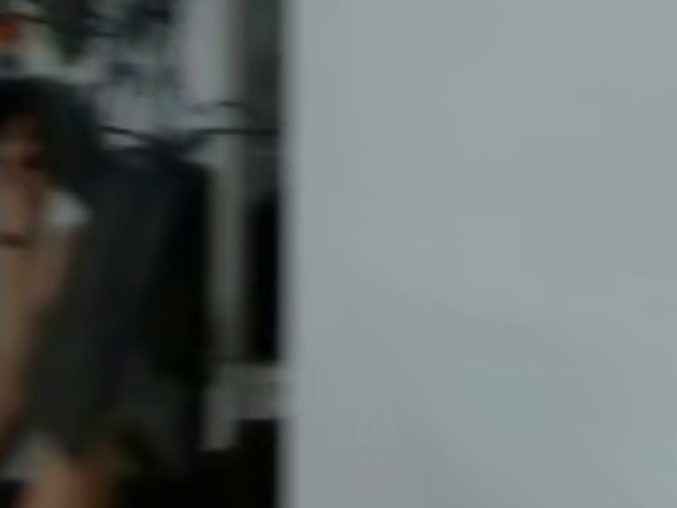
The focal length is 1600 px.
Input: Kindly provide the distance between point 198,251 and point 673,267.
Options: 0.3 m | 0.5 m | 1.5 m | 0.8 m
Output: 0.8 m
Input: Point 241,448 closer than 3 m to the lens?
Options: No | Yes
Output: Yes
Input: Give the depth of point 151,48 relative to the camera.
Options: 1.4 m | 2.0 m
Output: 1.4 m
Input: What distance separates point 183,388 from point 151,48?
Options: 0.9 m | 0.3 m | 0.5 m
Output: 0.3 m
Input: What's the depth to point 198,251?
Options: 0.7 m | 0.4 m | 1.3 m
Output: 1.3 m
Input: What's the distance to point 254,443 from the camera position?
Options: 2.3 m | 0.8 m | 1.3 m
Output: 1.3 m
